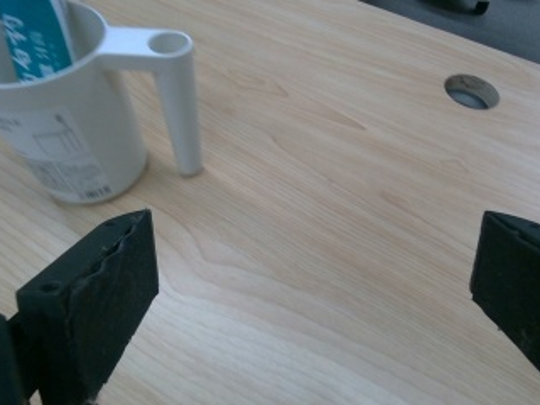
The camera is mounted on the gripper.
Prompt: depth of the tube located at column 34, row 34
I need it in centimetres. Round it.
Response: 18 centimetres

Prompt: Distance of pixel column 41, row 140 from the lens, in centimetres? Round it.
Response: 19 centimetres

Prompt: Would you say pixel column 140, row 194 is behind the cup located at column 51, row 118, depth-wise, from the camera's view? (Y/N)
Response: Y

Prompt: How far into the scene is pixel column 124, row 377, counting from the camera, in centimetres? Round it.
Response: 19 centimetres

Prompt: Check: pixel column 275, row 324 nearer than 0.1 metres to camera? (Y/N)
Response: N

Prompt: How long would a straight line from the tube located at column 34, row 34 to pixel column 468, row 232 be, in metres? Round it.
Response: 0.27 metres

